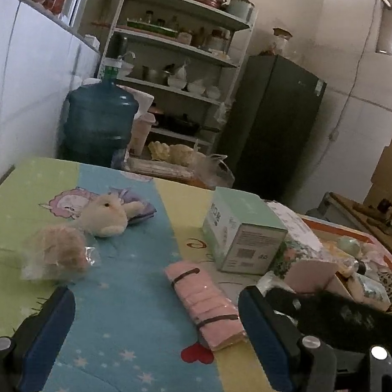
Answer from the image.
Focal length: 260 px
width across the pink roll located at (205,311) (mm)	36
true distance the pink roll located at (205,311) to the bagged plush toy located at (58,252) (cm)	13.0
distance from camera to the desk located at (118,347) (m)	0.173
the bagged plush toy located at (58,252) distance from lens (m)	0.194
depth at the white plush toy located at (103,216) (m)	0.262
